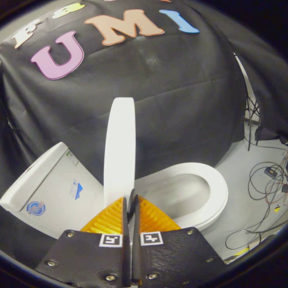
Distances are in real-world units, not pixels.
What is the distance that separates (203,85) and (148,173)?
28.31 inches

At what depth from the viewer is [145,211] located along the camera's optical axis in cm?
10.4

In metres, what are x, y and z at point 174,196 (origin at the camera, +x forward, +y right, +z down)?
(0.491, 0.132, 0.247)

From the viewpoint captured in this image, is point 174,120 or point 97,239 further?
point 174,120

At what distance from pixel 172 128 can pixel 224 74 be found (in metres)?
0.547

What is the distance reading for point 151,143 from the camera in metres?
0.755

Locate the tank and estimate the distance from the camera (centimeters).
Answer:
(52, 188), 27.0 centimeters

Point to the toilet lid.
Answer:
[120,148]

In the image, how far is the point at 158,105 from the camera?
0.661m

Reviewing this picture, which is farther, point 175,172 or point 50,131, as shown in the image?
point 50,131

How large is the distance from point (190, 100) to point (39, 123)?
864 millimetres

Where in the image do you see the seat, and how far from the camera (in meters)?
[214, 192], 0.354 meters

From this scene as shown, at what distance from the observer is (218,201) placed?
31.5cm

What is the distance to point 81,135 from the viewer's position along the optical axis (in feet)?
2.221

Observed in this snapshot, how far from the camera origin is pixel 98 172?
0.800m

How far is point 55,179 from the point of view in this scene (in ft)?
0.980

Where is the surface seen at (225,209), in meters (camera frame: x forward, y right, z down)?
(0.589, 0.517, 0.445)

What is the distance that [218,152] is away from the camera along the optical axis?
34.23 inches

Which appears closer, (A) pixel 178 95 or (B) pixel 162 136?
(A) pixel 178 95

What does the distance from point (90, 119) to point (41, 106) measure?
32.2cm
